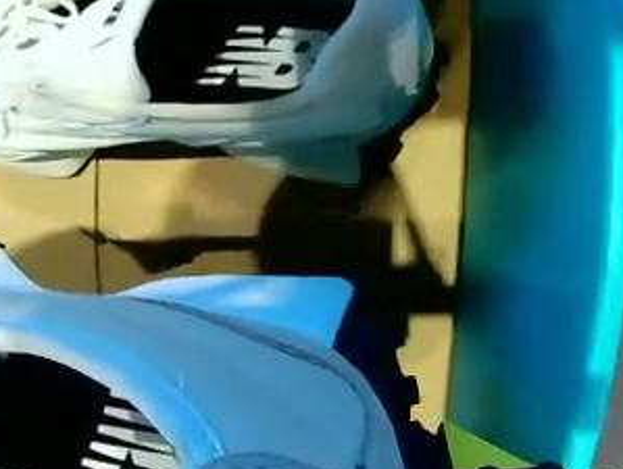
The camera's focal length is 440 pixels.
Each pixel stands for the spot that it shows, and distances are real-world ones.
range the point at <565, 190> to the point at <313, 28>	12.6 cm.
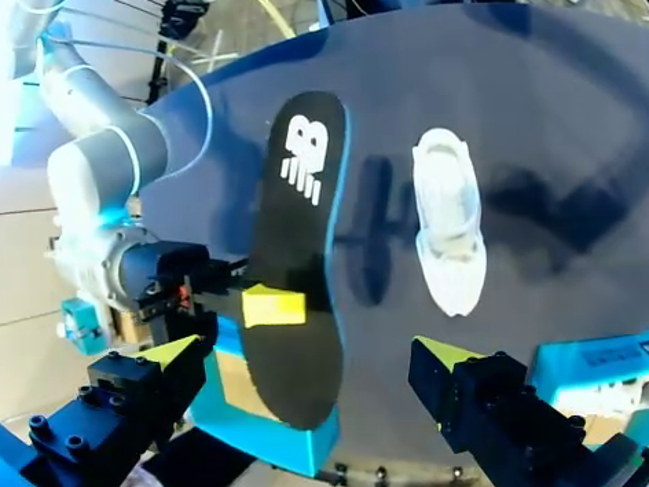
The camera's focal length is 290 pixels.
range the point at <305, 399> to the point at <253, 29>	194.0 cm.
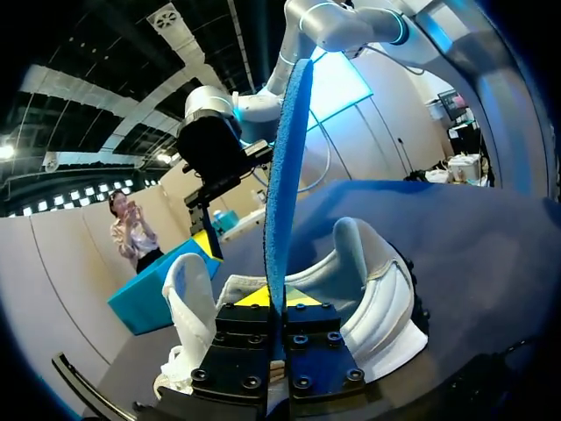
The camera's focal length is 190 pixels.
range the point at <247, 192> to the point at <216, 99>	200.1 cm.
